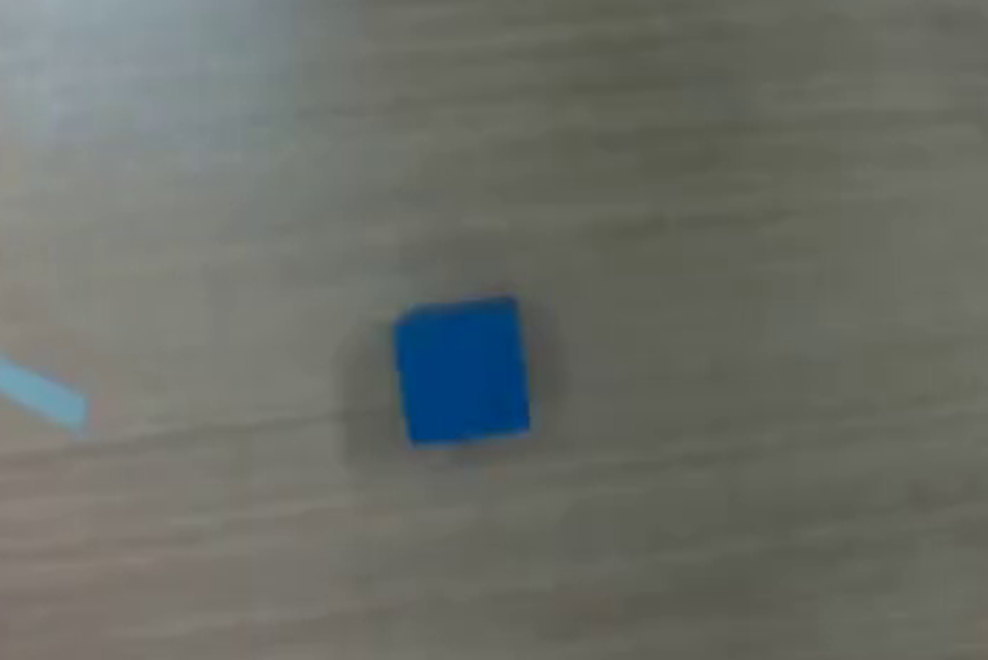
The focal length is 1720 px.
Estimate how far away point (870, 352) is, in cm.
38.6
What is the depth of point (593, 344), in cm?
38.4
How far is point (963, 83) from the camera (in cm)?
38.3
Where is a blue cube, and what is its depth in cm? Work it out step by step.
Pixel: (462, 369)
Opposite edges: (453, 303), (471, 440)
Size in pixels = √((471 − 453)² + (440 − 303)²) = 138 px
Physical size ≈ 2.9 cm
Depth = focal length × physical size / size in pixels = 1720 × 2.9 / 138 = 36.1 cm
